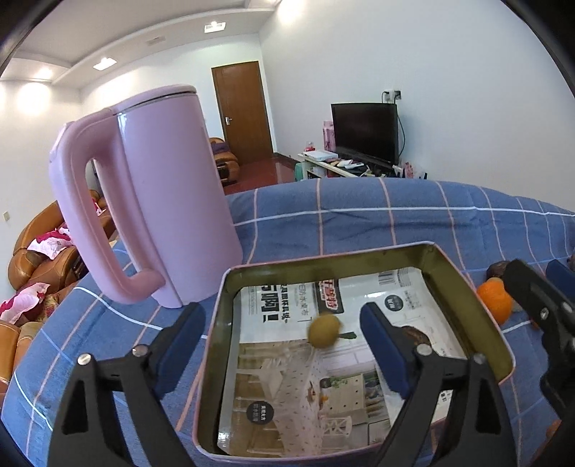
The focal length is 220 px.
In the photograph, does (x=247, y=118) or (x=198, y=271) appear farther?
(x=247, y=118)

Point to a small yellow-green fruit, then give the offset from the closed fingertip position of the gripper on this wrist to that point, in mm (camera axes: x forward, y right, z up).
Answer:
[324, 329], offset (25, 33, -29)

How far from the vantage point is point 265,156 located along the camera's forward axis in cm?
403.0

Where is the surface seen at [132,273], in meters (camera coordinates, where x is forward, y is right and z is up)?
(0.244, -0.199, -0.037)

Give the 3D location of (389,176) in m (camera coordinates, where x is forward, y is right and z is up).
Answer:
(1.291, 0.720, 0.463)

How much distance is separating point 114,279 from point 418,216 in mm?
322

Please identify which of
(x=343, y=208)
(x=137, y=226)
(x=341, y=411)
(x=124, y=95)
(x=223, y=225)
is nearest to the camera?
(x=341, y=411)

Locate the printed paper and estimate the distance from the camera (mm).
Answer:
(288, 363), 152 mm

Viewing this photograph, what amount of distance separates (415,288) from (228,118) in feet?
13.617

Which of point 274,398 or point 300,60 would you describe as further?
point 300,60

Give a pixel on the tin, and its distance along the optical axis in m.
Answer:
(464,287), 0.131 m

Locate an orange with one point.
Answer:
(494, 300)

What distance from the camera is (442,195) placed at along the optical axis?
23.6 centimetres

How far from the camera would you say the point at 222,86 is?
10.117ft

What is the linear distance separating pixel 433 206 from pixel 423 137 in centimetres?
131.7

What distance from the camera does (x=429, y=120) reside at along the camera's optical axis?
3.243 feet

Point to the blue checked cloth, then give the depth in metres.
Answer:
(359, 216), 0.256 metres

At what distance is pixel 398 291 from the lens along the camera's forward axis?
0.624 feet

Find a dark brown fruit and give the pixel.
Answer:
(413,332)

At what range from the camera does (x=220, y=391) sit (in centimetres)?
12.6

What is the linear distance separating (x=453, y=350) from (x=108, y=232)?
2677 millimetres

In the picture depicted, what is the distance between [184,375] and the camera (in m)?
0.149

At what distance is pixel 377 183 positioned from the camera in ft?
0.878
